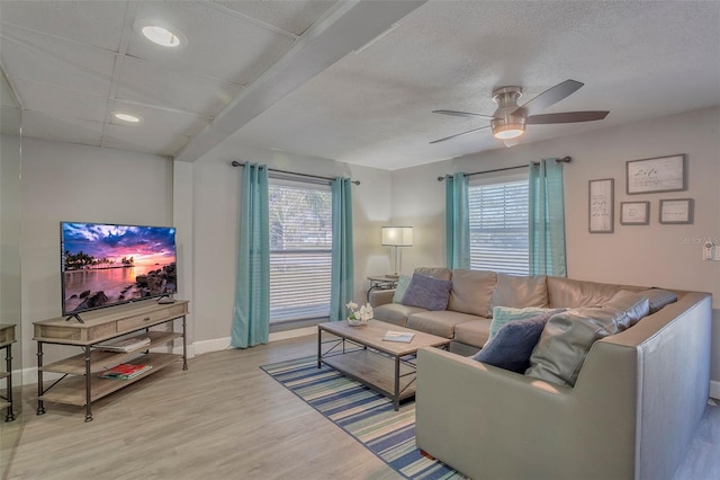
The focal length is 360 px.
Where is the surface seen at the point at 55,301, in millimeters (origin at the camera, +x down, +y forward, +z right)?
(591, 3449, -2932)

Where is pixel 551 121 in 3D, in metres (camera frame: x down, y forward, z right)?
(-0.87, 2.62, 1.40)

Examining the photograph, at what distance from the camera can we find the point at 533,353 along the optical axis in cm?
187

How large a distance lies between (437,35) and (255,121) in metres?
2.07

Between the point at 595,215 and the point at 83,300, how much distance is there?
15.7 feet

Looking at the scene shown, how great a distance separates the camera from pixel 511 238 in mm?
4426

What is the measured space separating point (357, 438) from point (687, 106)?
147 inches

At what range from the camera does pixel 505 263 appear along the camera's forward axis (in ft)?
14.7

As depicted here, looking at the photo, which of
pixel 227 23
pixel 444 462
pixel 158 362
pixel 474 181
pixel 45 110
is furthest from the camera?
pixel 474 181

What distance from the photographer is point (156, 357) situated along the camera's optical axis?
3555 mm

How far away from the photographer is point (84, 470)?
6.80ft

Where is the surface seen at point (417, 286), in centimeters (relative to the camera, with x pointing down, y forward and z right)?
(58, 446, 72)

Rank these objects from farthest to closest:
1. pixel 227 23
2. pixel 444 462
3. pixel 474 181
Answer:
1. pixel 474 181
2. pixel 444 462
3. pixel 227 23

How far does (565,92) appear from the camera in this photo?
7.02 feet

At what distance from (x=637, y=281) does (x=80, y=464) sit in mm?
4576

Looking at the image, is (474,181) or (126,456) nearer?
(126,456)

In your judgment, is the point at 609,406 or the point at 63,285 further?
the point at 63,285

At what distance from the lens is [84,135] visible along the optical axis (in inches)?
131

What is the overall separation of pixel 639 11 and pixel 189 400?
153 inches

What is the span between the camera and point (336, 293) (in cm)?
515

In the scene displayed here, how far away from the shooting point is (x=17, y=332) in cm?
289

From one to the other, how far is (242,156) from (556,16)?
3.59 meters
